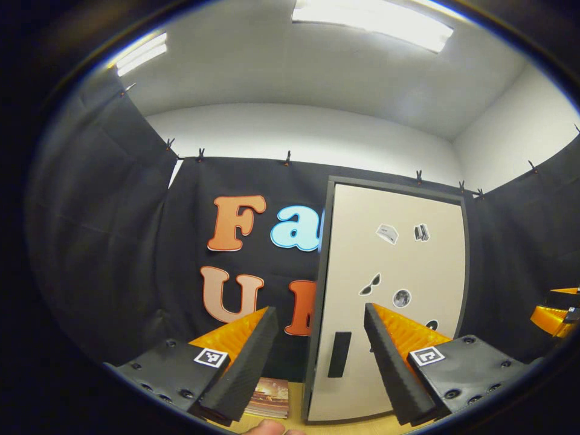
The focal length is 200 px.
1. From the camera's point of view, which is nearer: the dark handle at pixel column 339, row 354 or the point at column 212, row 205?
dark handle at pixel column 339, row 354
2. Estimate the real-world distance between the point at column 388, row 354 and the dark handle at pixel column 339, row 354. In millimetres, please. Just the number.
326
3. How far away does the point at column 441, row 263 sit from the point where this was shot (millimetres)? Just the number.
340
